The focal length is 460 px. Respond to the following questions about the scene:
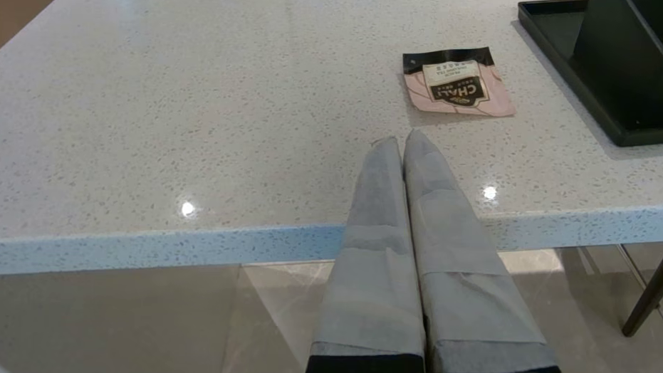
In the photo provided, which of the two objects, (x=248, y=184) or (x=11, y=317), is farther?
(x=11, y=317)

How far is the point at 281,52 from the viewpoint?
487mm

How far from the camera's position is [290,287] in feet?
4.34

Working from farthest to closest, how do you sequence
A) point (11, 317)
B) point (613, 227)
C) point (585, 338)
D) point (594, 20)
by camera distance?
point (585, 338) → point (11, 317) → point (594, 20) → point (613, 227)

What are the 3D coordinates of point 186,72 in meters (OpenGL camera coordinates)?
(-0.146, 0.114, -0.473)

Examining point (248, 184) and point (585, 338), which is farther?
point (585, 338)

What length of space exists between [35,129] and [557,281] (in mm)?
1276

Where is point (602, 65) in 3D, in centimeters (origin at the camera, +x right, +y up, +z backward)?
(23.5, 10.5, -38.6)

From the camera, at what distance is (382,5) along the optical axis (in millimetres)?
547

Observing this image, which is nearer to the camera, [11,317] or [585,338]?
[11,317]

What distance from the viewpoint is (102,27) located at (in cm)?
55.1

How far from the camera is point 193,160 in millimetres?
381

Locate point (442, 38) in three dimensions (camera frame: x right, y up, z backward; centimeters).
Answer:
(11.9, 15.9, -48.8)

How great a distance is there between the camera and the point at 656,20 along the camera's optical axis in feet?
1.22

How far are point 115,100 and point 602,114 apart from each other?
43.3 cm

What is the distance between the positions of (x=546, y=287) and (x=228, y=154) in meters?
1.15

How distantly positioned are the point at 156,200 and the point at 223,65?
184 mm

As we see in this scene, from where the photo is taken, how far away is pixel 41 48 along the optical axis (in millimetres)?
525

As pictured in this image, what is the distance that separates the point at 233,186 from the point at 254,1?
1.032 ft

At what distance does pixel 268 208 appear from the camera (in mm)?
338

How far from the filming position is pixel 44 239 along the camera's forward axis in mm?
334

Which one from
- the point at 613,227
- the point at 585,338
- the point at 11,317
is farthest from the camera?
the point at 585,338

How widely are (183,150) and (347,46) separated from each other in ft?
0.67
